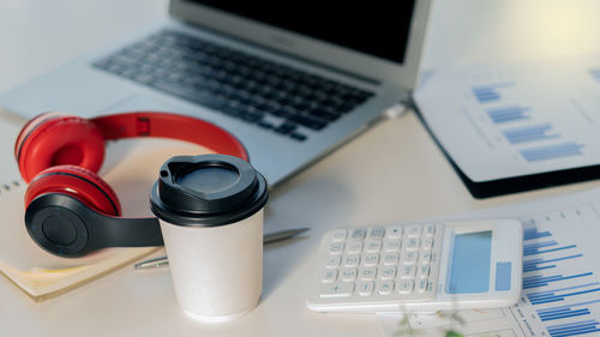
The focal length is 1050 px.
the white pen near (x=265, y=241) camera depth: 777 mm.
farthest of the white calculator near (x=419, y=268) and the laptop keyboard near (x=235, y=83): The laptop keyboard.
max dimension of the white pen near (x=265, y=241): 130 mm.
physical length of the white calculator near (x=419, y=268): 141 mm.
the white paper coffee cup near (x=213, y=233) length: 105 mm.
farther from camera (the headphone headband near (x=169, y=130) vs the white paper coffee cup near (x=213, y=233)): The headphone headband.
